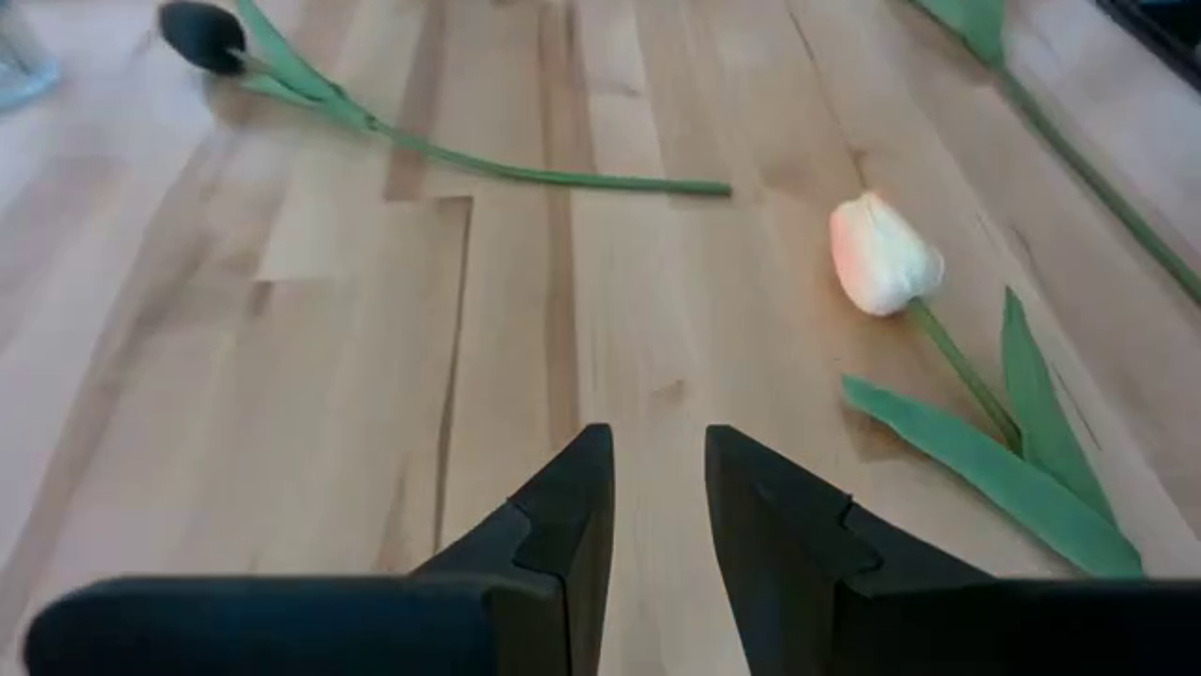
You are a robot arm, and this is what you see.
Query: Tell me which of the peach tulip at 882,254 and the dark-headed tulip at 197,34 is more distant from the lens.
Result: the dark-headed tulip
